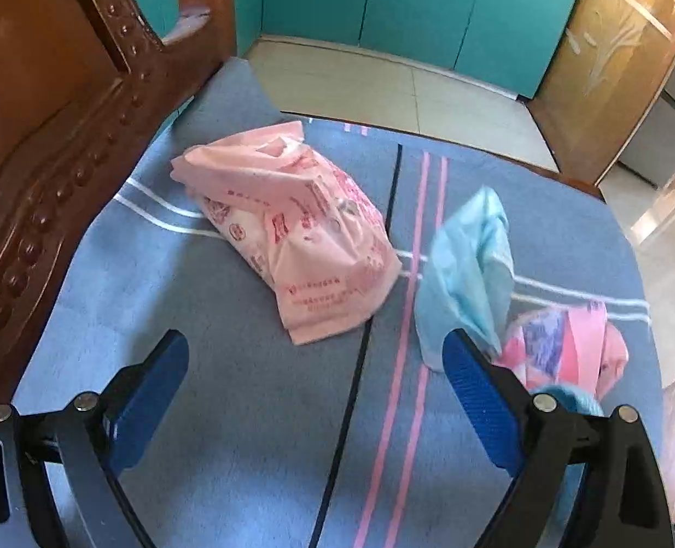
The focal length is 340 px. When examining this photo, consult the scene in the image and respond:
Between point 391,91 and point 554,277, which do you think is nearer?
point 554,277

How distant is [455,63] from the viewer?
1.175m

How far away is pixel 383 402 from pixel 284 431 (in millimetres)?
47

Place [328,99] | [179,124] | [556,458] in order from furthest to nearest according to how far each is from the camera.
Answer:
[328,99] → [179,124] → [556,458]

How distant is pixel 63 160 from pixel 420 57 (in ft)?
4.840

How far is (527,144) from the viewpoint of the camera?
1.096 meters

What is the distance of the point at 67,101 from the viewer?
85 mm

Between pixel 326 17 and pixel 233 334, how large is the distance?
1399 millimetres

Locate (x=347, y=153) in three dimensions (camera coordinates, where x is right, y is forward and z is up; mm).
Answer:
(8, 222, 83)

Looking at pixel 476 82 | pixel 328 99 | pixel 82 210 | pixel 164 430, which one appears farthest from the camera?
pixel 476 82

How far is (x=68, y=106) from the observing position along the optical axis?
0.087 metres

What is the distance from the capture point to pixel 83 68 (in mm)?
88

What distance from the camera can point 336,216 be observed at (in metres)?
0.131

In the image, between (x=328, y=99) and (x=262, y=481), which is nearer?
(x=262, y=481)

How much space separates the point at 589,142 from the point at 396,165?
1147 millimetres

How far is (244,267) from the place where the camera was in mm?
175

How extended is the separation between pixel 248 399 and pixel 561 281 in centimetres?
20.6

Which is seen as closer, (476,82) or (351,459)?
(351,459)

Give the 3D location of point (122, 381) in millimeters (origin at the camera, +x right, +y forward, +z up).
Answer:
(-58, 75, -31)

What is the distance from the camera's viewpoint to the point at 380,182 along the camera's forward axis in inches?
8.39

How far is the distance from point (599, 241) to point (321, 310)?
0.776ft

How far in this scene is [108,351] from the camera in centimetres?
13.7

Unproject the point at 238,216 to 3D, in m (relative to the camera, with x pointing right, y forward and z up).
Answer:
(-0.048, 0.156, 0.028)
